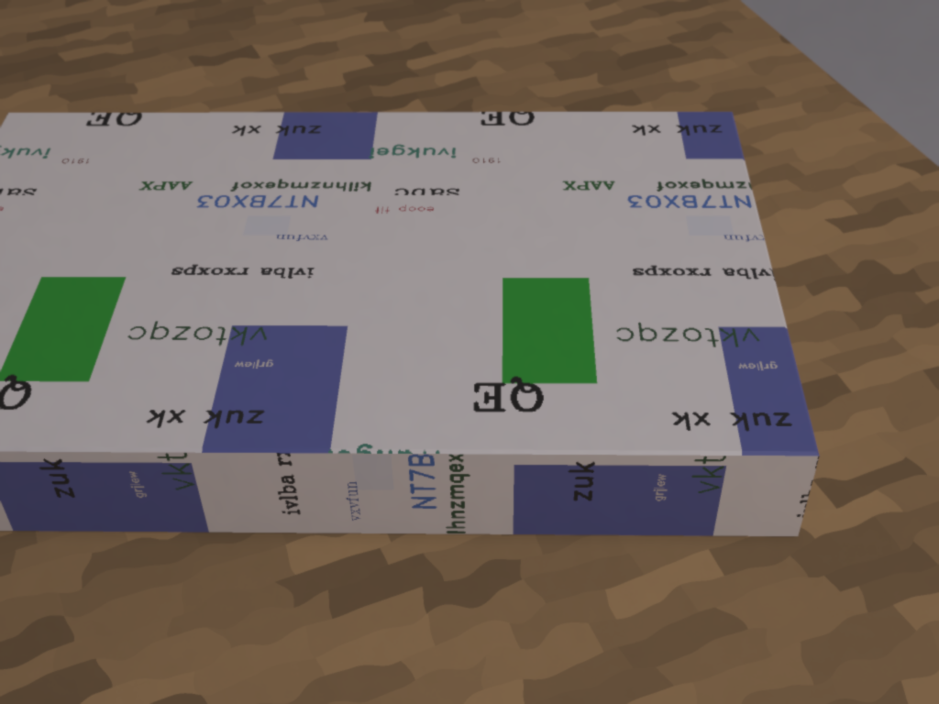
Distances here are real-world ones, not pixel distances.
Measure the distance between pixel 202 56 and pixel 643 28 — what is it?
187 mm

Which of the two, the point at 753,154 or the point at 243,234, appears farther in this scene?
the point at 753,154

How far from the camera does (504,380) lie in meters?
0.32

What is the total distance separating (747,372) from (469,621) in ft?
0.32

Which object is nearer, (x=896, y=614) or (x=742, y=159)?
(x=896, y=614)

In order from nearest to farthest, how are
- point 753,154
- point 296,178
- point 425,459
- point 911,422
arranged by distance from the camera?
point 425,459, point 911,422, point 296,178, point 753,154

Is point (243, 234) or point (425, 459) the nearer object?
point (425, 459)

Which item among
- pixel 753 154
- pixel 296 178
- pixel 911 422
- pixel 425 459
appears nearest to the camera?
pixel 425 459

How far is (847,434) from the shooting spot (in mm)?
349

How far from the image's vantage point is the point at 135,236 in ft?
1.21

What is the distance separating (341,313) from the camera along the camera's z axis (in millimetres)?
340

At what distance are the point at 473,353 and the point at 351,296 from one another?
4.2cm

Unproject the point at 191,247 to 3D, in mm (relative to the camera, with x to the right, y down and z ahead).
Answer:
(-83, -31, 363)

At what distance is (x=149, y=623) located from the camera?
30.5cm

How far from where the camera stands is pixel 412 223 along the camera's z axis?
370mm

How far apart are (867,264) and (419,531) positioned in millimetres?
183

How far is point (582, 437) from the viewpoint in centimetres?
30.4

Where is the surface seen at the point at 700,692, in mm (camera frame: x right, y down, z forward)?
(54, 80, 289)

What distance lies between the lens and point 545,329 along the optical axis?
1.095 feet

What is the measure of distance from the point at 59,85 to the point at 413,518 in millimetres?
278

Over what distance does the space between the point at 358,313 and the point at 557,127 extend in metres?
0.11

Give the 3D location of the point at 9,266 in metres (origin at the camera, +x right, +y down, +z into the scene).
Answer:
(-0.135, -0.025, 0.358)

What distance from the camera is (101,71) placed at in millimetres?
503
